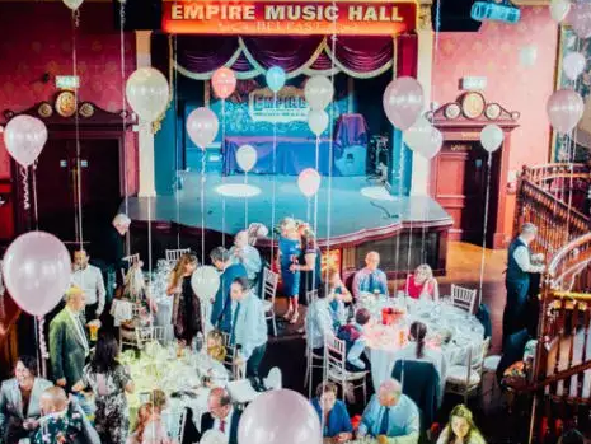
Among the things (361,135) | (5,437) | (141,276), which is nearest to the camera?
(5,437)

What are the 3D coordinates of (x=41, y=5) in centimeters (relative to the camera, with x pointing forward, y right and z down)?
(1296, -405, -344)

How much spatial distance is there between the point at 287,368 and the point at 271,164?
777 cm

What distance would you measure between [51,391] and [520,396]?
4.30 meters

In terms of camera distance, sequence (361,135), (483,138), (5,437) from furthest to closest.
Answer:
1. (361,135)
2. (483,138)
3. (5,437)

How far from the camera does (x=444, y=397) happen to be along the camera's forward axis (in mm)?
8670

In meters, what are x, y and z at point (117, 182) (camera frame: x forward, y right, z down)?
(13.66, -2.95, -0.65)

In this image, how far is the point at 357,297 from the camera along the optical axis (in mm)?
9084

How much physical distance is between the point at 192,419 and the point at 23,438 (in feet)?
6.28

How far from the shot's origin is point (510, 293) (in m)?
9.42

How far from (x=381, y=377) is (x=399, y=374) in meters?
0.39

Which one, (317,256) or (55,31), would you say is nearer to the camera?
(317,256)

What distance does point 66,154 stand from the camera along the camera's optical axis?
44.3ft

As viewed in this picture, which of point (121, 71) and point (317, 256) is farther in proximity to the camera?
point (121, 71)

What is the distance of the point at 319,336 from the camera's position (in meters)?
8.82

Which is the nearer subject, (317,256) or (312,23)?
(317,256)

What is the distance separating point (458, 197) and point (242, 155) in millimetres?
3950

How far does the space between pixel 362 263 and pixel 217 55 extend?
4156 mm

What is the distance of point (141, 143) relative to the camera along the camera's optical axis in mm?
13562

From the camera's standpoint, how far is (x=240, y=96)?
16504mm

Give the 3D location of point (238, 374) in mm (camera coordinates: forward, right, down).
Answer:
(8257, -570, 1495)

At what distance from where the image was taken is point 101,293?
9.00 metres

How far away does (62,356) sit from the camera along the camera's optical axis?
749 centimetres
